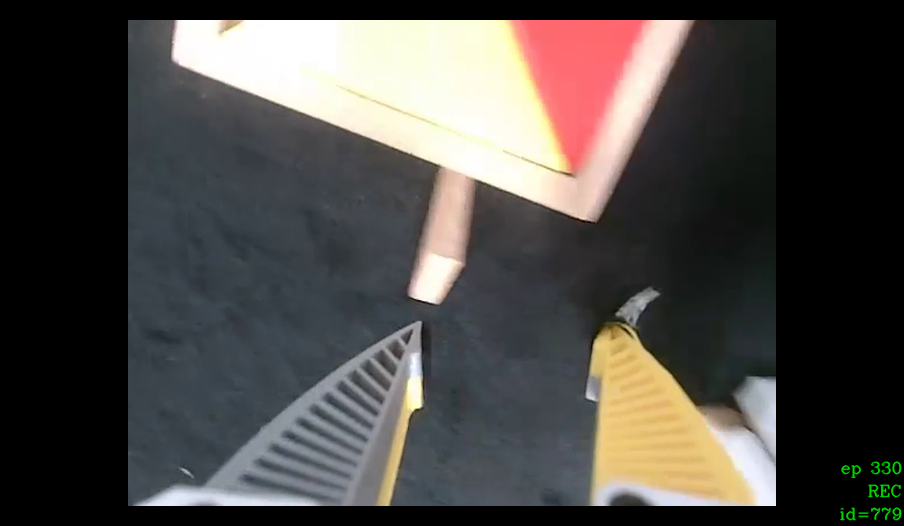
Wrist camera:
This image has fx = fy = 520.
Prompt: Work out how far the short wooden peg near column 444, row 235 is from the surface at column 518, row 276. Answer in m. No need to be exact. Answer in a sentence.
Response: It comes to 0.03 m.

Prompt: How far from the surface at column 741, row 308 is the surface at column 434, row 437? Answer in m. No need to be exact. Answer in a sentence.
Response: They're about 0.11 m apart.

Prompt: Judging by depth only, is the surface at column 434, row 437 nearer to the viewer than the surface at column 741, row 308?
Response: no

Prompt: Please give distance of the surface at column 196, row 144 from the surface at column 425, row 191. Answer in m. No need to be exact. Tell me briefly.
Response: Somewhere around 0.07 m.

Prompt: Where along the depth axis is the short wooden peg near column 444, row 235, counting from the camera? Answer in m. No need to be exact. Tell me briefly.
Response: Roughly 0.15 m.

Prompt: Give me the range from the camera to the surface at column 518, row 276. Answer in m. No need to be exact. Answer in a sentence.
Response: It's roughly 0.17 m from the lens.

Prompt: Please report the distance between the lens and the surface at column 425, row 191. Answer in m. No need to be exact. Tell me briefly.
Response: Approximately 0.16 m.

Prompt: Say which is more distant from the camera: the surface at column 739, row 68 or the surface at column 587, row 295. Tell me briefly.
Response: Farther: the surface at column 587, row 295

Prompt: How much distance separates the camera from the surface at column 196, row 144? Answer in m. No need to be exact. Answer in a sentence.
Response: The surface at column 196, row 144 sits about 0.16 m away.

